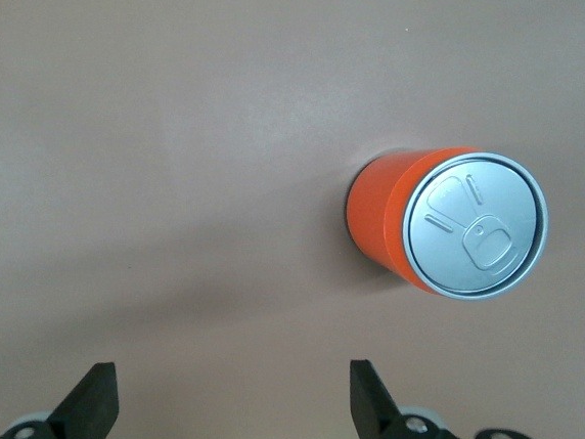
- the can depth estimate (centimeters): 43.5
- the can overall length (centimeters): 25.1
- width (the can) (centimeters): 16.3
